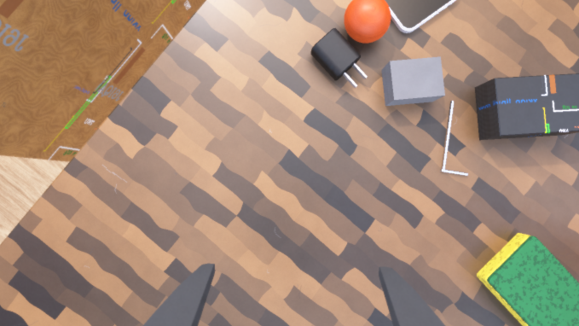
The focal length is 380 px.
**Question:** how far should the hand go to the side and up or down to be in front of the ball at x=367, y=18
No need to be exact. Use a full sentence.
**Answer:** The in-plane displacement between the gripper axis and the ball at x=367, y=18 amounts to 6 cm right and 9 cm up.

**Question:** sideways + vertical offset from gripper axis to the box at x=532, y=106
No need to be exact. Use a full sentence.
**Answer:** Aiming the tool tip at the box at x=532, y=106 without moving forward requires 21 cm right and 1 cm up.

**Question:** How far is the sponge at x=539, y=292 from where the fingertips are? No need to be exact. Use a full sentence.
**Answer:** The sponge at x=539, y=292 lies roughly 31 cm from the fingertips.

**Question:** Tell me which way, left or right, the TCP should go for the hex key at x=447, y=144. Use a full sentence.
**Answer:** From the hand's current position, the hex key at x=447, y=144 is to the right.

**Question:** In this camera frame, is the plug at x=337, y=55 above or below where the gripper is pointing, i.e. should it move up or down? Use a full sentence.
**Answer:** In the camera picture, the jaws need to travel toward the plug at x=337, y=55 by going up.

